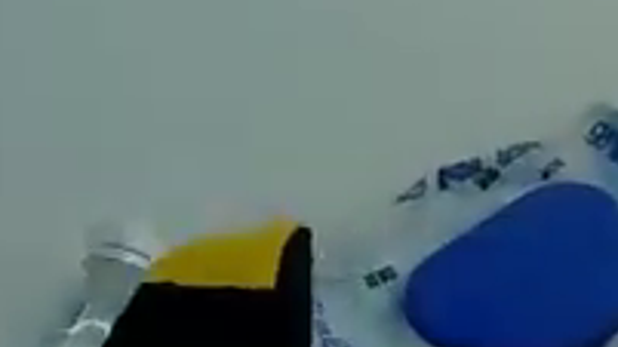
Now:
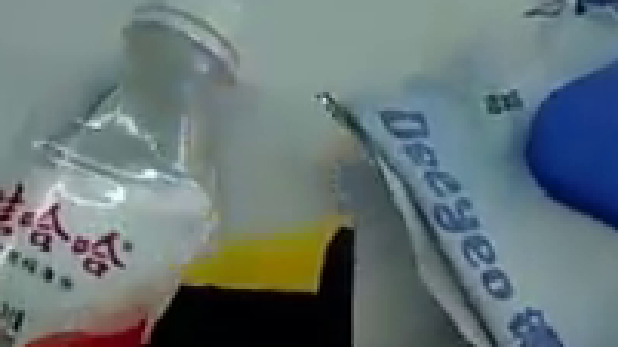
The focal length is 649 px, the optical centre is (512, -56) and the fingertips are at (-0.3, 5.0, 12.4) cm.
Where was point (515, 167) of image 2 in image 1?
[395, 325]
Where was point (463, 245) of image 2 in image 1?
out of view
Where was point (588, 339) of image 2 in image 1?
out of view
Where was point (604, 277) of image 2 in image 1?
out of view
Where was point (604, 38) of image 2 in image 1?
[464, 207]
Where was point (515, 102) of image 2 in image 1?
[390, 275]
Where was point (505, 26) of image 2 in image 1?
[378, 213]
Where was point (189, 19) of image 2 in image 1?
[124, 249]
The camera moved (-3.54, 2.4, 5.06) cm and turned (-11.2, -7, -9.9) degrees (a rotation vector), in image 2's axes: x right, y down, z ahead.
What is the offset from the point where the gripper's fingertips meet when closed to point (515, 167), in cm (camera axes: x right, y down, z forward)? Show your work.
In image 1: (395, 325)
Lens distortion: too large to triangulate
Estimated depth ≈ 17.6 cm
Right of the camera ≈ 0.1 cm
Down from the camera ≈ 6.3 cm
Offset = (right, down, depth) - fingertips = (0.1, 6.3, 17.6) - (-0.3, 5.0, 12.4) = (0.4, 1.3, 5.2) cm
Would closing now pinch that exact spot? no
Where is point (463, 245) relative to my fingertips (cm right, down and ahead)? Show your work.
In image 1: out of view, so can't triangulate
Estimated depth ≈ 14.2 cm
Right of the camera ≈ -1.2 cm
Down from the camera ≈ 7.2 cm
Offset = (right, down, depth) - fingertips = (-1.2, 7.2, 14.2) - (-0.3, 5.0, 12.4) = (-0.9, 2.2, 1.8) cm
Would closing now pinch that exact spot? no
